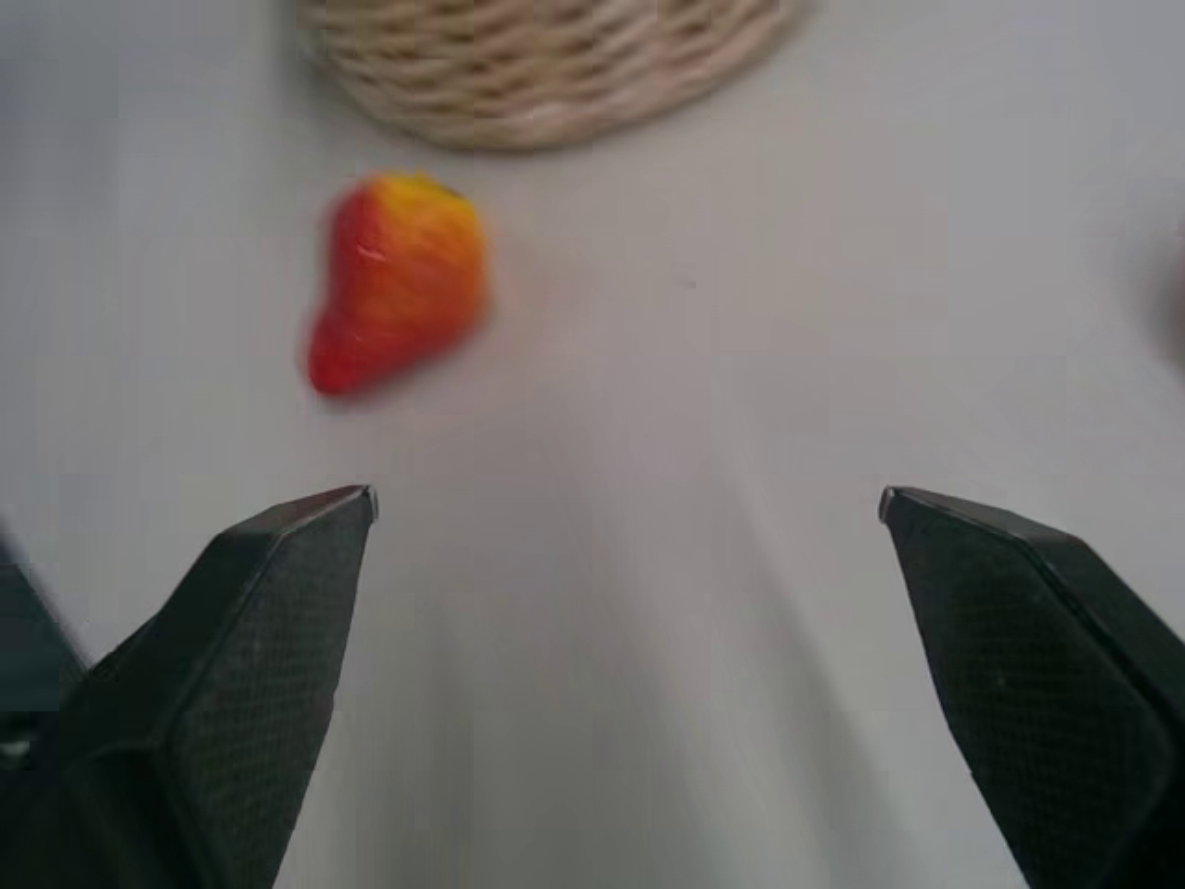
What does the red-and-yellow fruit measure across? Reply in plain English. Maybe 45 mm.
Need depth of the red-and-yellow fruit from the camera. Reply in plain English. Estimated at 196 mm.
